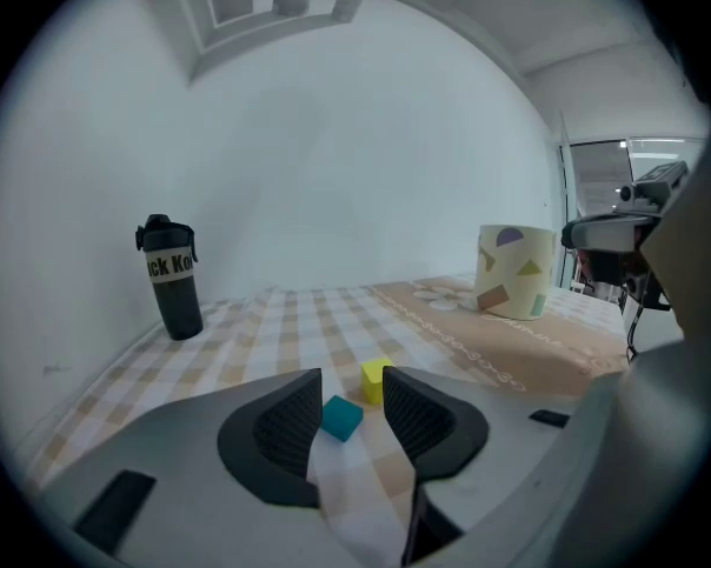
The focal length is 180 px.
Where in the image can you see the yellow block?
(376, 380)

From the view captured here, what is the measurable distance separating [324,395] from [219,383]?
0.124m

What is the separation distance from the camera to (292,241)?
1.490ft

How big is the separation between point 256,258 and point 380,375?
0.427 metres

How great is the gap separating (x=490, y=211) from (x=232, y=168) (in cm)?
105.4

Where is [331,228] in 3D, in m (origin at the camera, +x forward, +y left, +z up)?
(0.482, 0.068, 0.156)

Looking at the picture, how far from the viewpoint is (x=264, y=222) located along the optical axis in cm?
41.7

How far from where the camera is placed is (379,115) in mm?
439

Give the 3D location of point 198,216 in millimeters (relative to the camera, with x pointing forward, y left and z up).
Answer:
(350, 407, 170)

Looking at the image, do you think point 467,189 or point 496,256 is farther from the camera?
point 467,189

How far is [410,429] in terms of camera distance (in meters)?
0.070

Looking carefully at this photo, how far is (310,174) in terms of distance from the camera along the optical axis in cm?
42.5

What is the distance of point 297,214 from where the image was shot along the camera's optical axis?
1.447 ft

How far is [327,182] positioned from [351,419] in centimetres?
51.2

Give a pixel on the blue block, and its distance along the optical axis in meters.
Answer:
(343, 418), 0.128 meters

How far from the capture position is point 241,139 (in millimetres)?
336

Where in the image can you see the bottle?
(170,276)

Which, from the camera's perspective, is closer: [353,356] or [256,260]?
[353,356]

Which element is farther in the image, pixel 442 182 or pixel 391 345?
pixel 442 182

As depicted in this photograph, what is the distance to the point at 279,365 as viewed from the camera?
205 millimetres
